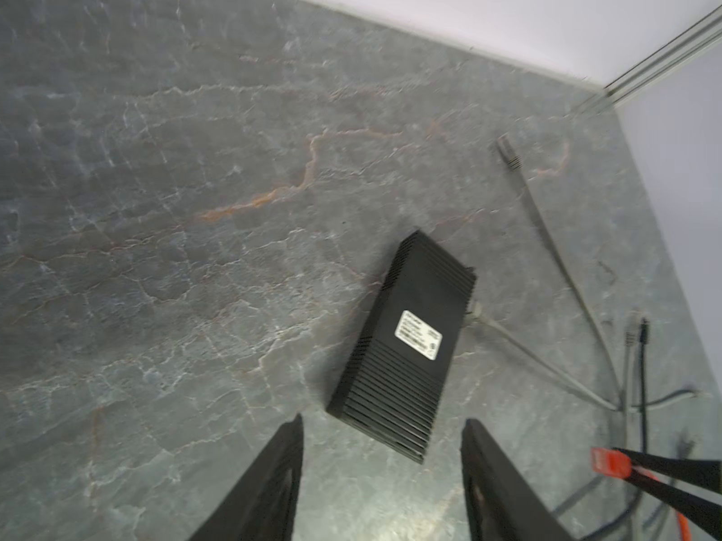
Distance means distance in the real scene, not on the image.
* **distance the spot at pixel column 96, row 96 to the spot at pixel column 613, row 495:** 21.2 inches
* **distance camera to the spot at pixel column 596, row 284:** 14.9 inches
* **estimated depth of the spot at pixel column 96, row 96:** 7.6 inches
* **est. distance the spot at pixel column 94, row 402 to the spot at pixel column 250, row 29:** 10.3 inches
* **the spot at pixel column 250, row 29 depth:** 9.8 inches
